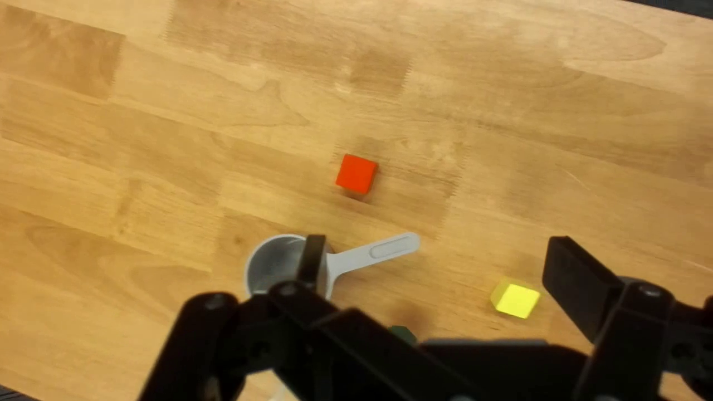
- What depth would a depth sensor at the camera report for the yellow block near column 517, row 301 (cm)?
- 38.1 cm
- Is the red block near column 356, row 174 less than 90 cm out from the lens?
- yes
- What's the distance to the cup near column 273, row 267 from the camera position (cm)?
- 44.1 cm
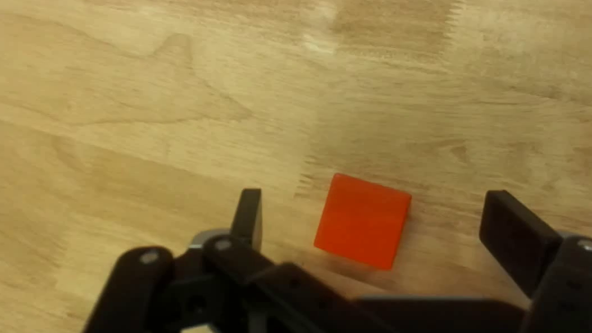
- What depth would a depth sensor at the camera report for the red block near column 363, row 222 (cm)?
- 16.7 cm
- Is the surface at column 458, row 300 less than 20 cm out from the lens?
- yes
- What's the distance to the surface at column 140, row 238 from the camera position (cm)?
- 21.2 cm
